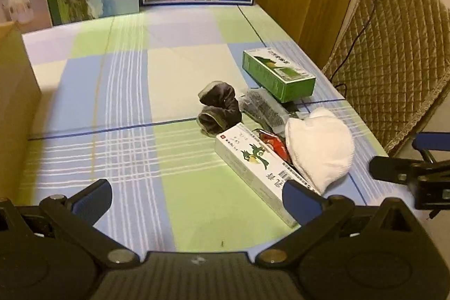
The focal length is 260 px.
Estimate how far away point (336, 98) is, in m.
0.39
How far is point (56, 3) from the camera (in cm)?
46.1
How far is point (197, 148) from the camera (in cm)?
30.4
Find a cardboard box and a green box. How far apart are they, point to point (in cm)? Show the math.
Cardboard box: at (248, 156), depth ≈ 26.7 cm
Green box: at (287, 80), depth ≈ 32.5 cm
Difference across the image ≈ 11.0 cm
Depth difference = 32.5 − 26.7 = 5.8 cm
Total distance = √(difference across the image² + depth difference²) = √(11.0² + 5.8²) = 12.4 cm
